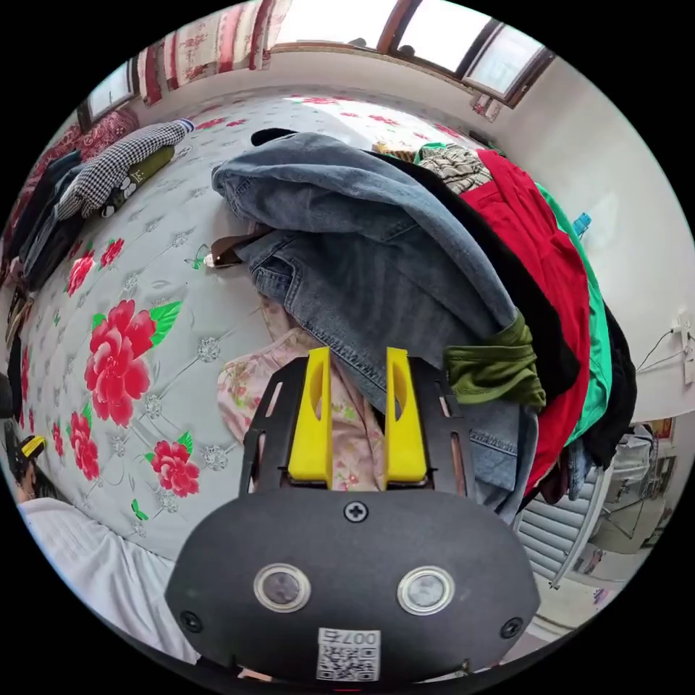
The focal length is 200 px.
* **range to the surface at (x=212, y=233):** 24.4 cm
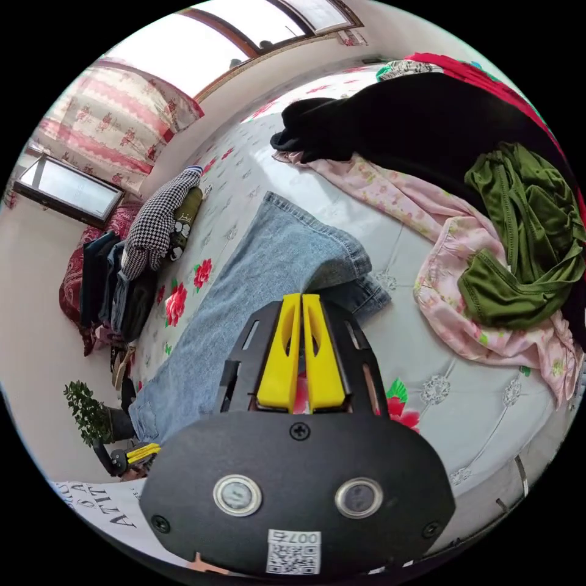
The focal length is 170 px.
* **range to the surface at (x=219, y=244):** 36.6 cm
